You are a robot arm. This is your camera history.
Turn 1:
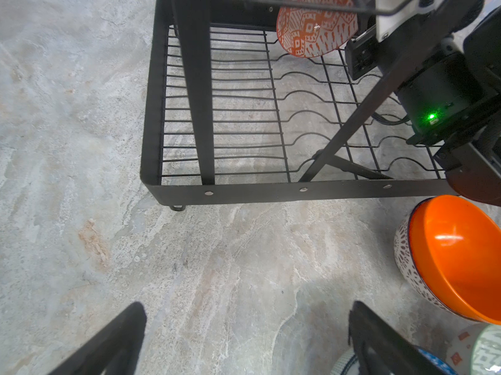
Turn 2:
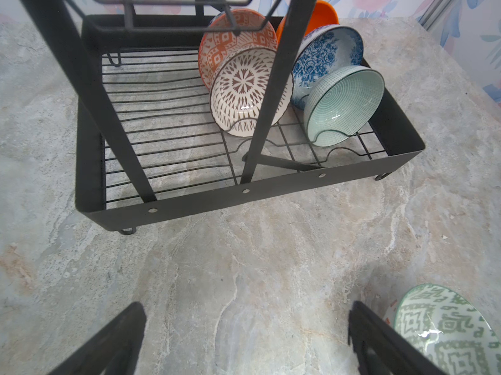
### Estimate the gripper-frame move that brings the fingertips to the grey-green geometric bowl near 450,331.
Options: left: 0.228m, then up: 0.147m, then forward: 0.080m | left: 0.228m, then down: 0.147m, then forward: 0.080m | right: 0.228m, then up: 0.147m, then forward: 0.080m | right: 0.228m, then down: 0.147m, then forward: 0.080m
right: 0.228m, then down: 0.147m, then forward: 0.080m

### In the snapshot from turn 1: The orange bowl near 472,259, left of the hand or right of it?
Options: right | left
right

